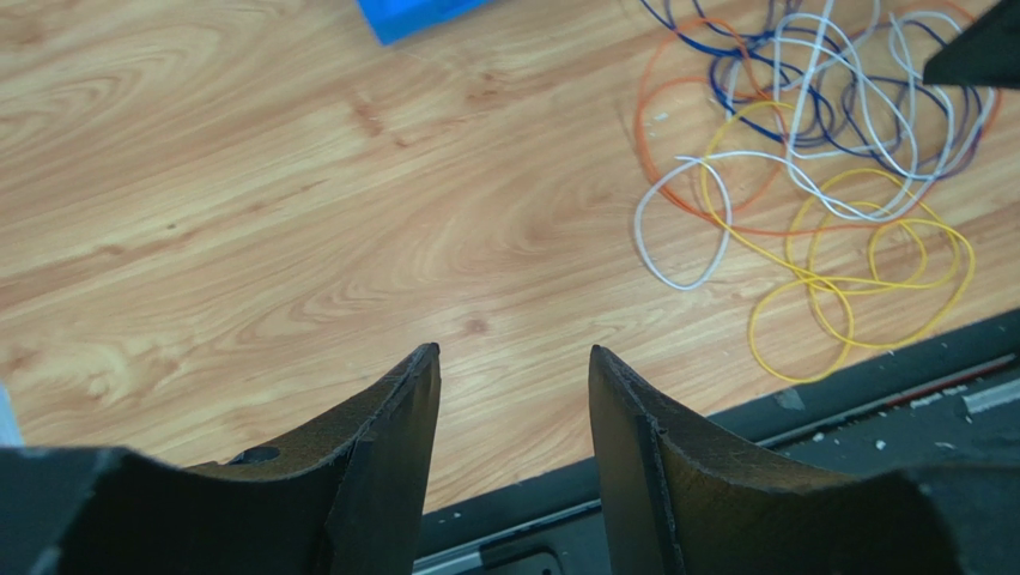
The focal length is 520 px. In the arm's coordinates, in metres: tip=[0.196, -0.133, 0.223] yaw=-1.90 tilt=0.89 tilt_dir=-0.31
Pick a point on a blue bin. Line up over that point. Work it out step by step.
Blue bin: pixel (390, 26)
Going straight down, the gripper lands at: (524, 322)
Error right in the image ~ -0.086 m
Error up in the image ~ 0.188 m
Image right, in the arm's axes = (cos(yaw), sin(yaw)) = (cos(-1.90), sin(-1.90)) = (-0.323, -0.946)
Image up, in the arm's axes = (-sin(yaw), cos(yaw)) = (0.946, -0.323)
Move = error right * image right + error up * image up = -0.086 * (-0.323, -0.946) + 0.188 * (0.946, -0.323) = (0.206, 0.021) m
Target = tip + move = (0.196, -0.133) + (0.206, 0.021) = (0.402, -0.112) m
Distance to move = sqrt(0.206**2 + 0.021**2) = 0.207 m
Lined up already (within 0.02 m)? 0.207 >= 0.02, so no
